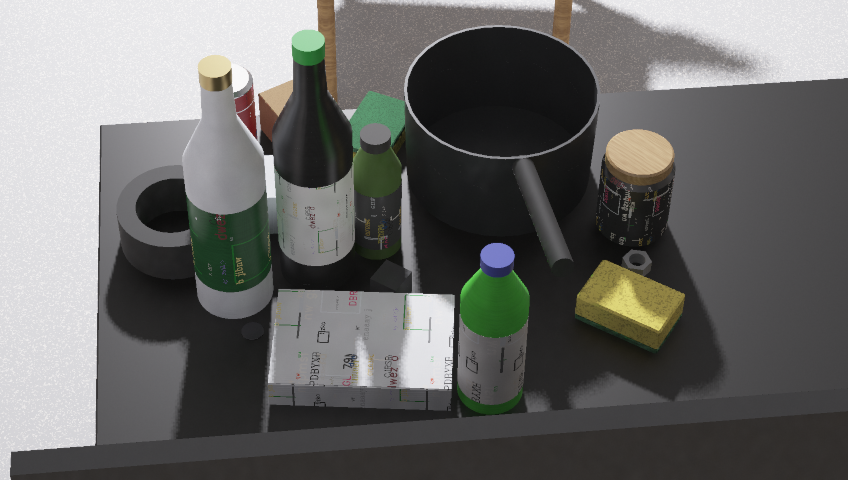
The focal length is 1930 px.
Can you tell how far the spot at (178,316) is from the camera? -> Roughly 1.90 m
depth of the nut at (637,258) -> Roughly 1.95 m
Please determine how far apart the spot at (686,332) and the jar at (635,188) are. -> Roughly 0.15 m
